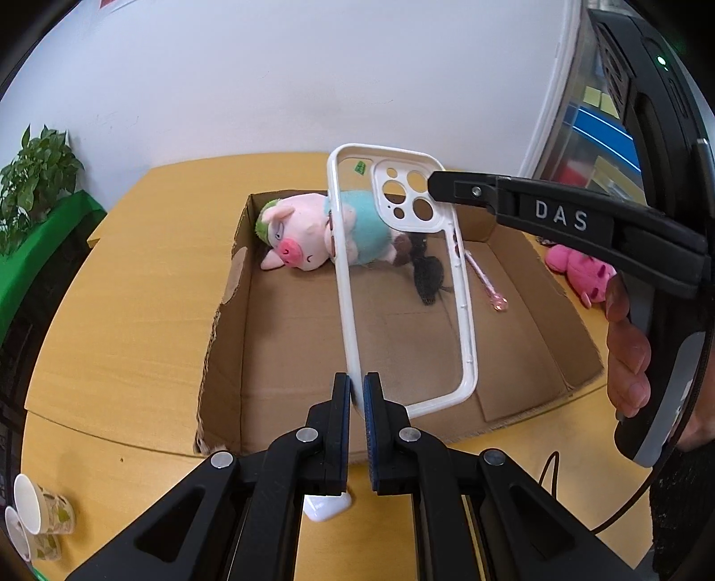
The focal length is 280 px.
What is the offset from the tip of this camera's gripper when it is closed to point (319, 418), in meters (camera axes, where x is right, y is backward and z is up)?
(-0.012, 0.043, -0.003)

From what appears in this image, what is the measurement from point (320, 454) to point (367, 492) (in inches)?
7.73

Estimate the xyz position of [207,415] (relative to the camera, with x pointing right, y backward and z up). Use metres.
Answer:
(-0.112, -0.177, -0.084)

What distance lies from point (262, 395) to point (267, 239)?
20.0 cm

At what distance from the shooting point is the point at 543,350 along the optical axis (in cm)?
35.2

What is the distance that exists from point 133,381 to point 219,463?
270mm

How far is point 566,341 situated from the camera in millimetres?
318

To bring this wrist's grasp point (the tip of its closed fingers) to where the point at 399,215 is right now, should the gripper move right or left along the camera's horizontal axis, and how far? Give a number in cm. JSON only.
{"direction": "right", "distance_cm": 2.7}

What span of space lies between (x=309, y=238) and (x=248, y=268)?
0.091 metres

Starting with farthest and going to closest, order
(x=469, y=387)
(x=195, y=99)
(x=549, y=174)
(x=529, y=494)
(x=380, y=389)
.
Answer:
1. (x=549, y=174)
2. (x=195, y=99)
3. (x=469, y=387)
4. (x=380, y=389)
5. (x=529, y=494)

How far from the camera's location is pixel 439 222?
0.157m

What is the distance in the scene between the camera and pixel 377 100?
2.025ft

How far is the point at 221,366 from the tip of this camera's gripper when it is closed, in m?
0.151

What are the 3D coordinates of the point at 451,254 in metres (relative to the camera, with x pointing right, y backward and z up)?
(0.058, -0.157, 0.031)

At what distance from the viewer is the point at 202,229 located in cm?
41.1

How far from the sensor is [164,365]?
24.7 centimetres

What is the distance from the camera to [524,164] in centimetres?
82.8

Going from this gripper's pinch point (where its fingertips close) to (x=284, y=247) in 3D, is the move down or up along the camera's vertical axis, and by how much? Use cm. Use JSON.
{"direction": "up", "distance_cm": 10.6}

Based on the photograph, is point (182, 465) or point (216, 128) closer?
point (182, 465)

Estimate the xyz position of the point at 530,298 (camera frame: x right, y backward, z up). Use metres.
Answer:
(0.300, -0.401, 0.013)

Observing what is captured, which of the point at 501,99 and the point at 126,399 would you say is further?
the point at 501,99

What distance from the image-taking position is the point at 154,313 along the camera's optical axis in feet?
0.943

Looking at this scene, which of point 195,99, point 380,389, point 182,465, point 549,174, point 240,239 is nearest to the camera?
point 380,389

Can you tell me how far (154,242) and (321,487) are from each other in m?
0.489

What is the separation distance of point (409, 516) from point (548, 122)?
1219mm

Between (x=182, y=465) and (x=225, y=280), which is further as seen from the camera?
(x=225, y=280)

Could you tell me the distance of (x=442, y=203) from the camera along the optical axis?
156 millimetres
